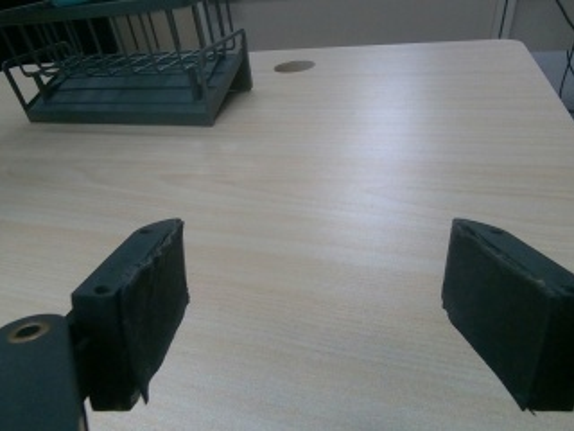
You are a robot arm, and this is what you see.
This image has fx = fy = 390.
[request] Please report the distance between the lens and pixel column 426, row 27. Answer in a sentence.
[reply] From where the picture was taken, pixel column 426, row 27 is about 154.6 cm away.
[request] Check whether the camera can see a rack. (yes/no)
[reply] yes
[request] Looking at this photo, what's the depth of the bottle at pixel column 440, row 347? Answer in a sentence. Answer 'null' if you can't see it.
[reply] null
